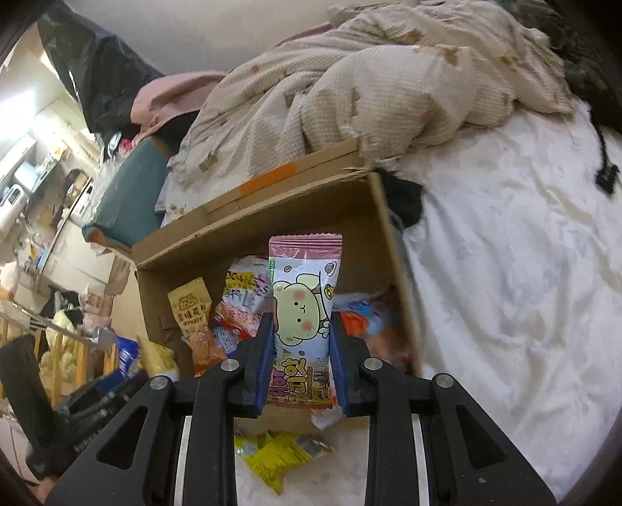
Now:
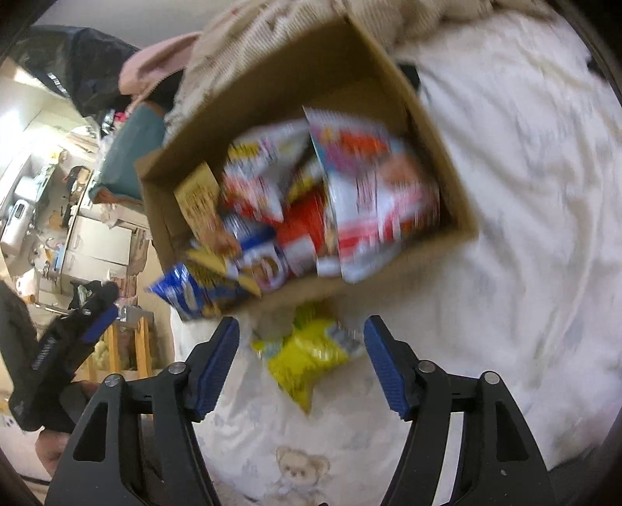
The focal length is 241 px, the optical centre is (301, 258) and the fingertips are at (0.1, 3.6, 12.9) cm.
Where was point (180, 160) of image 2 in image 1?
[176, 259]
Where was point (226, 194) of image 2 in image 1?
[221, 313]
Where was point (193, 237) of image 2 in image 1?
[183, 337]
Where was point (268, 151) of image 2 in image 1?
[265, 288]
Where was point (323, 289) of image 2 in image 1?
[294, 424]
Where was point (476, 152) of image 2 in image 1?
[454, 301]
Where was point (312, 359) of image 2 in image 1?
[282, 459]
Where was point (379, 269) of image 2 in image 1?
[341, 419]
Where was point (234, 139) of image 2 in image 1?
[231, 263]
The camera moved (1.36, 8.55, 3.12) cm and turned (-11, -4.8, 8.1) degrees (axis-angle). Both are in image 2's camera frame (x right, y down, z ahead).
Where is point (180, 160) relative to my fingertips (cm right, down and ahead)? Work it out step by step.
Same point in image 1: (176, 259)
Lens distortion: too large to triangulate
Estimated depth ≈ 24.0 cm
Right of the camera ≈ -14.2 cm
Down from the camera ≈ -11.5 cm
Offset = (right, down, depth) - fingertips = (-14.2, -11.5, 24.0) - (0.1, 3.6, 12.9) = (-14.3, -15.1, 11.1) cm
Between the fingers? no
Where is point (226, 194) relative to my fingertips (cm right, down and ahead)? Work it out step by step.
Same point in image 1: (221, 313)
Lens distortion: too large to triangulate
Estimated depth ≈ 23.0 cm
Right of the camera ≈ -7.6 cm
Down from the camera ≈ -6.6 cm
Offset = (right, down, depth) - fingertips = (-7.6, -6.6, 23.0) - (0.1, 3.6, 12.9) = (-7.7, -10.2, 10.1) cm
Between the fingers? no
